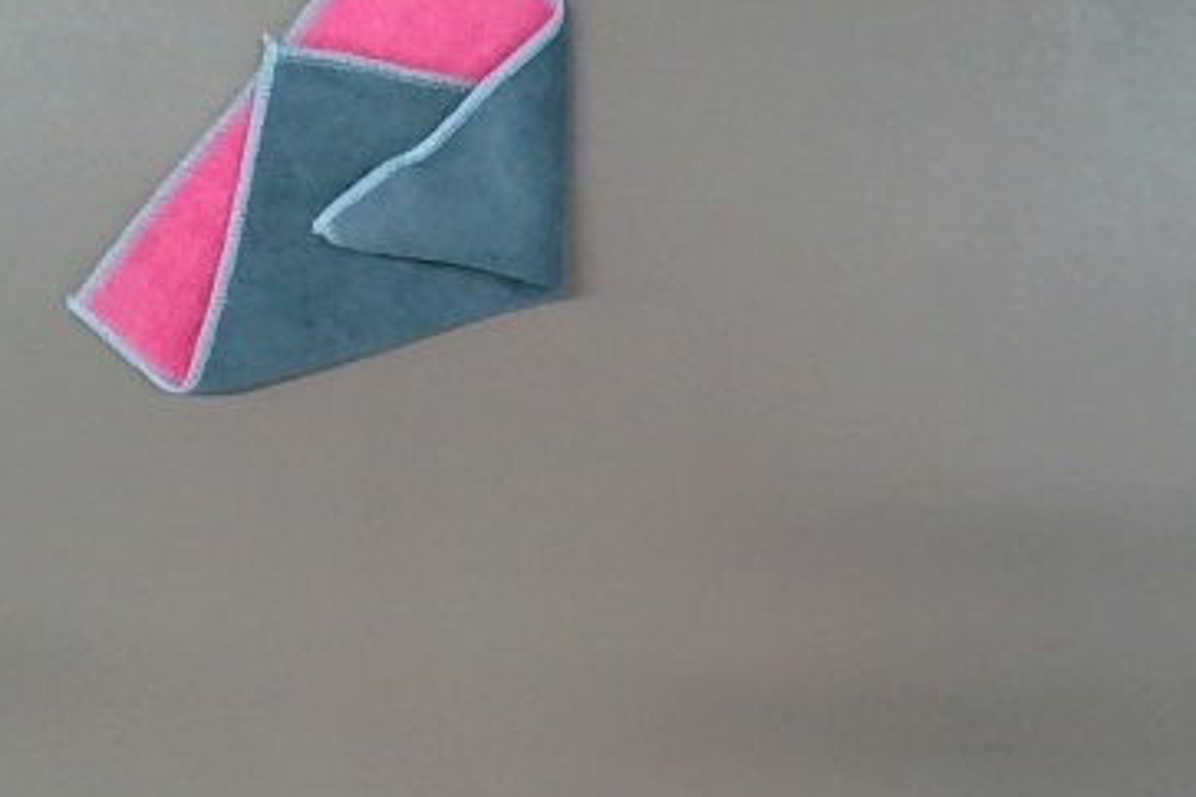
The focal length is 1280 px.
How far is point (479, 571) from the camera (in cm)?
60.3
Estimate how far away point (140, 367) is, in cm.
57.9
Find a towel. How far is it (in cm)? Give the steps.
Location: (367, 209)
Edge pixels: (244, 90), (508, 308)
Span in pixels = sqrt((508 - 244)**2 + (308 - 90)**2) = 342 px
Actual span ~ 14.6 cm
Depth = focal length * actual span / span in pixels = 1280 * 14.6 / 342 = 54.6 cm
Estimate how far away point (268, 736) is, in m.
0.63
